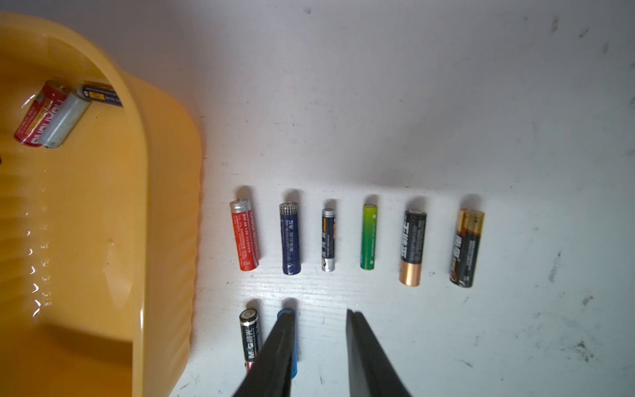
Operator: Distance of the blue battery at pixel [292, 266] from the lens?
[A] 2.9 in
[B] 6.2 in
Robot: [B] 6.2 in
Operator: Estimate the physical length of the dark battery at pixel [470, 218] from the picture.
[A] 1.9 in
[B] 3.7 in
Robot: [A] 1.9 in
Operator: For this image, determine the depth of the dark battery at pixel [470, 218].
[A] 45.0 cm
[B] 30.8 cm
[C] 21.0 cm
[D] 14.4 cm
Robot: [D] 14.4 cm
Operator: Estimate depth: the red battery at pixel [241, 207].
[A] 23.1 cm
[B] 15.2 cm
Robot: [B] 15.2 cm
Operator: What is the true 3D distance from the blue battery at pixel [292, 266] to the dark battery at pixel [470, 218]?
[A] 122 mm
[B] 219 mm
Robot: [A] 122 mm
